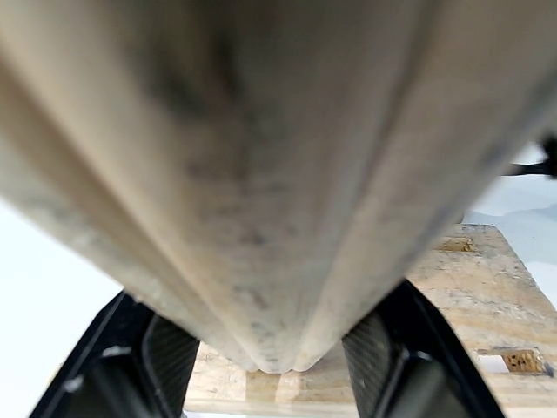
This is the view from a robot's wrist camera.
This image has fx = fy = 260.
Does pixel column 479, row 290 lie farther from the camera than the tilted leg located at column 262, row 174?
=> yes
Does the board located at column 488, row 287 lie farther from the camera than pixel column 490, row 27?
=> yes
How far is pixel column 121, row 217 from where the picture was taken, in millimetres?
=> The depth is 46 mm.
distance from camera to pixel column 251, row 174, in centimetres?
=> 3.8 cm.
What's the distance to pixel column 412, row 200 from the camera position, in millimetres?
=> I'd estimate 44 mm.
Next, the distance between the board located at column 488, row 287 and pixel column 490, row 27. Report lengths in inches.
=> They're about 5.5 in apart.
